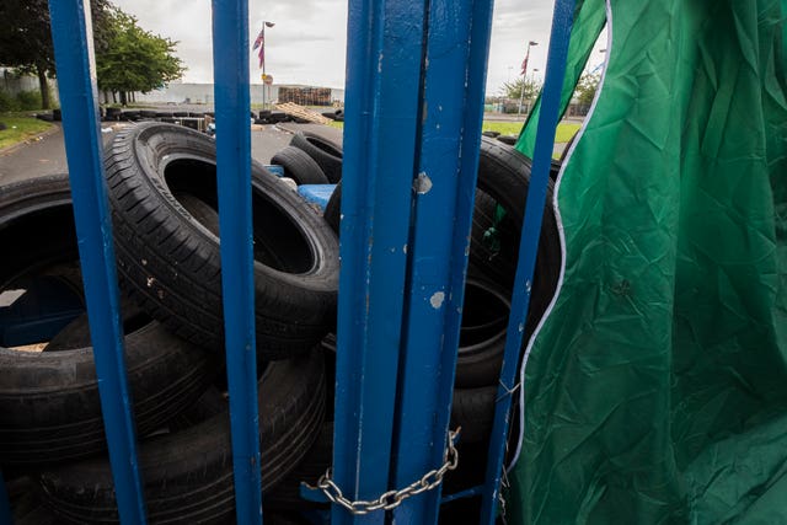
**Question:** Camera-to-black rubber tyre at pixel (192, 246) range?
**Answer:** The black rubber tyre at pixel (192, 246) has a depth from the camera of 1.37m.

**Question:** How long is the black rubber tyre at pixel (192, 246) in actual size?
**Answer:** At full length, the black rubber tyre at pixel (192, 246) measures close to 0.60m.

